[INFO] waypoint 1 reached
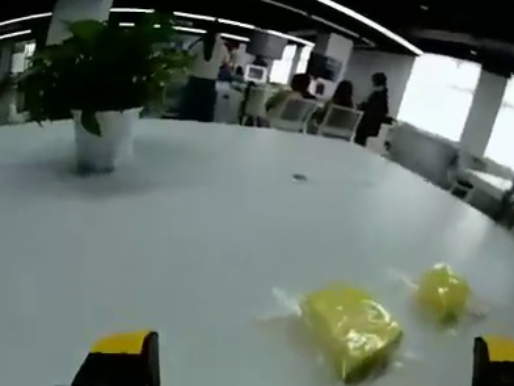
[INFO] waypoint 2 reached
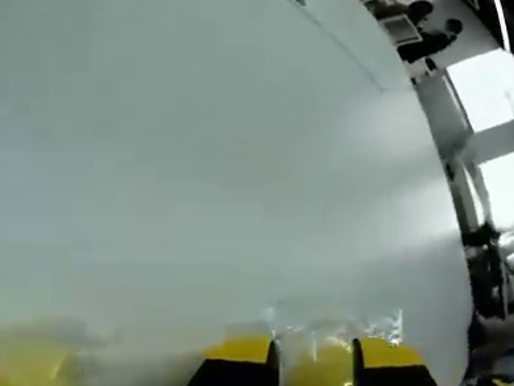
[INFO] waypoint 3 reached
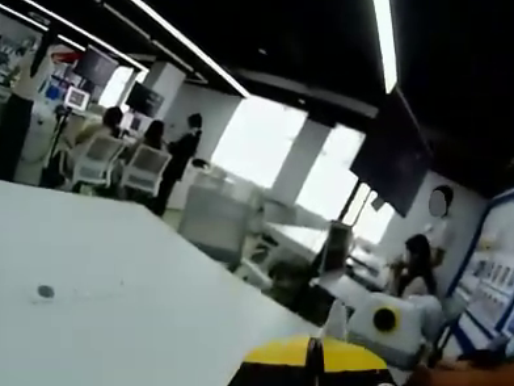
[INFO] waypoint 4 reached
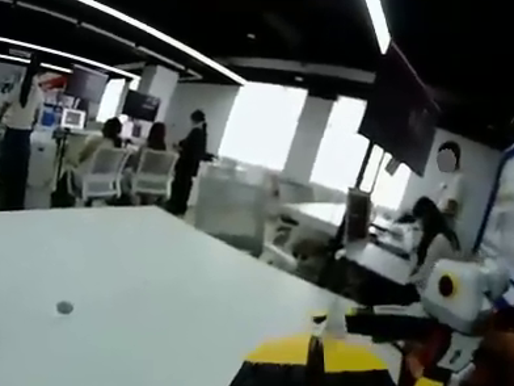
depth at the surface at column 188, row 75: 640 cm
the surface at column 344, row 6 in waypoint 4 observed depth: 249 cm
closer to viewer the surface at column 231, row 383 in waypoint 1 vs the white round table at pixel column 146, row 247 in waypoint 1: The surface at column 231, row 383 in waypoint 1
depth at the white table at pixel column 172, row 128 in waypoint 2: 14 cm
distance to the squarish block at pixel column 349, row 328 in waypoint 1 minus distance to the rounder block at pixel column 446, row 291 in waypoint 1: -7 cm
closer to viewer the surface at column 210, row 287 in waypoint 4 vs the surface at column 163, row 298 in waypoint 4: The surface at column 163, row 298 in waypoint 4
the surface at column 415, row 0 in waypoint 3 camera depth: 164 cm
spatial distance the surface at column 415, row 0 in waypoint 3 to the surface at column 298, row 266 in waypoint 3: 255 cm
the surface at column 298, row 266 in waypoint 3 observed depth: 228 cm
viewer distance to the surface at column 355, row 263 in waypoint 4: 89 cm
